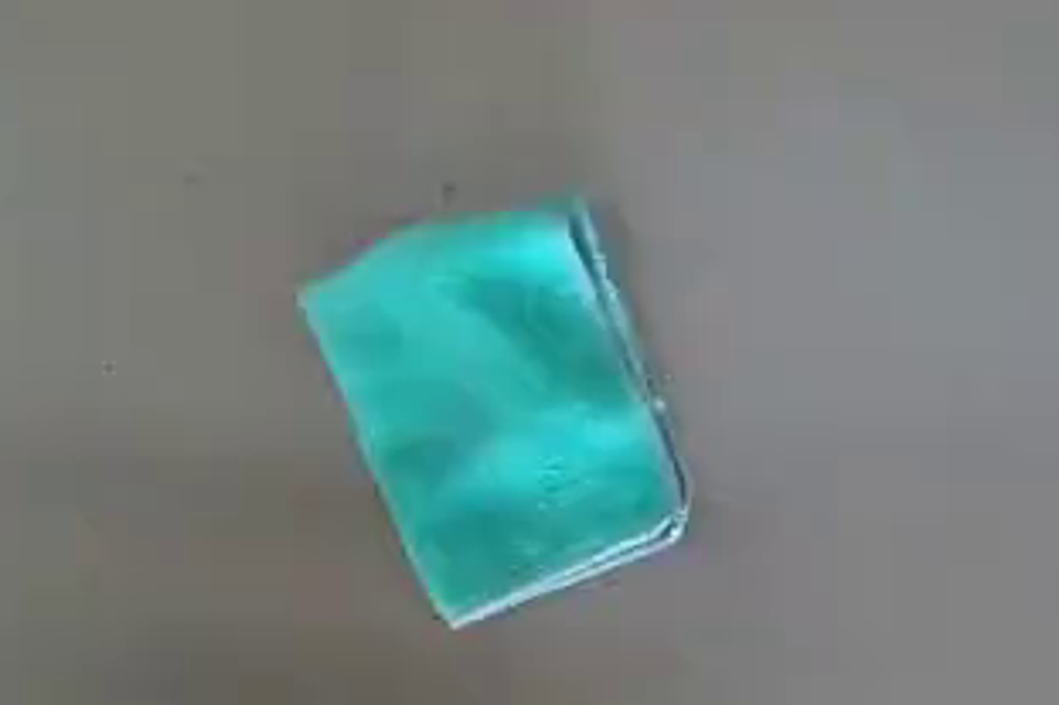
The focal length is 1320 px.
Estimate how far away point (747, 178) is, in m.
0.51
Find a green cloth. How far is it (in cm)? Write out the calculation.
Pixel: (478, 349)
Endpoints: (431, 222), (569, 585)
Span in the image = sqrt((569 - 431)**2 + (585 - 222)**2) = 388 px
Real span ~ 15.0 cm
Depth = focal length * real span / span in the image = 1320 * 15.0 / 388 = 51.0 cm
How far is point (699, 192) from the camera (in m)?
0.51
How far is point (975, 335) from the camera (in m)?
0.51
